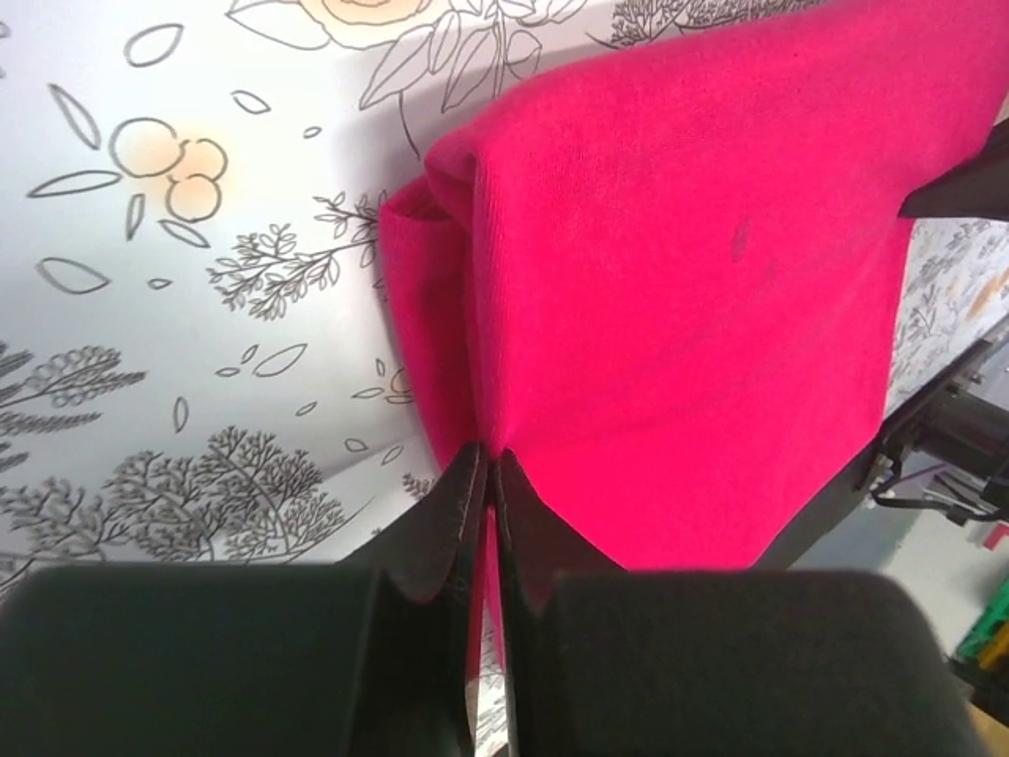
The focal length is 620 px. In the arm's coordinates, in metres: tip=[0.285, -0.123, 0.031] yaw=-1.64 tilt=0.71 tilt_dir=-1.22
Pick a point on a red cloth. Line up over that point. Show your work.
Red cloth: at (647, 261)
Spot straight below the gripper: (442, 420)
Error right in the image ≈ 0.048 m
Error up in the image ≈ 0.038 m
Image right, in the arm's axes = (cos(yaw), sin(yaw)) = (cos(-1.64), sin(-1.64)) = (-0.069, -0.998)
Image up, in the arm's axes = (-sin(yaw), cos(yaw)) = (0.998, -0.069)
Move = error right × image right + error up × image up = 0.048 × (-0.069, -0.998) + 0.038 × (0.998, -0.069) = (0.035, -0.051) m
Target = tip + move = (0.285, -0.123) + (0.035, -0.051) = (0.320, -0.174) m
Length of the move = √(0.035² + (-0.051)²) = 0.062 m
Lined up to begin with (within 0.02 m)? 0.062 ≥ 0.02, so no
